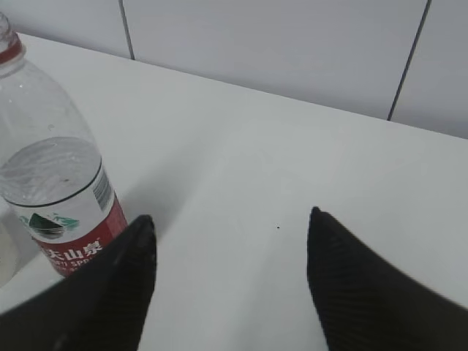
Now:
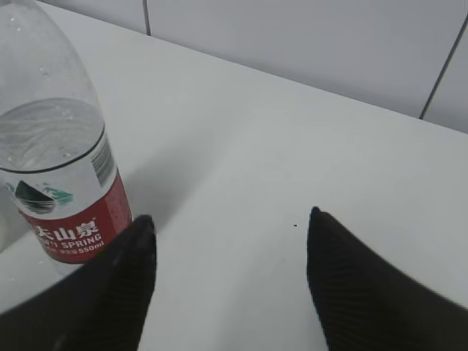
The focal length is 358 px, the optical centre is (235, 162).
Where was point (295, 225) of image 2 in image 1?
[278, 227]
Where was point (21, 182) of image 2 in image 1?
[34, 214]
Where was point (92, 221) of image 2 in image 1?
[96, 241]
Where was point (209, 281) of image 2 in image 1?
[205, 285]
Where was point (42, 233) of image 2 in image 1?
[53, 255]
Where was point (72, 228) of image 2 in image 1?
[79, 249]
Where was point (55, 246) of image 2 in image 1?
[66, 265]
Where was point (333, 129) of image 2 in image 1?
[309, 135]
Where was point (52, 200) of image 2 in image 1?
[61, 227]
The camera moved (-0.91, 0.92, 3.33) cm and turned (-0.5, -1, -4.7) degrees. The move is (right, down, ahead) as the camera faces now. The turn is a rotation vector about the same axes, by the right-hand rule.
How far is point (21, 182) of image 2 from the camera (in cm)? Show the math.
In image 1: (34, 214)
Lens distortion: small
Without the rotation = (34, 214) rotated by (0.5, 1, 4.7) degrees = (39, 194)
Disparity in x = 39 - 21 = 18 px
Pixels from centre = 39 - 235 = -196 px
Depth = (focal length * move right - pixels from centre * move ahead) / disparity = (358 * (-0.91) - (-196) * 3.33) / 18 = (-325.78 - (-652.68)) / 18 = 326.9 / 18 = 18.2 cm
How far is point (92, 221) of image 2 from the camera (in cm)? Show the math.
In image 1: (96, 241)
Lens distortion: small
Without the rotation = (96, 241) rotated by (0.5, 1, 4.7) degrees = (98, 226)
Disparity in x = 98 - 92 = 6 px, too small to triangulate
Depth by eye: about 21.9 cm
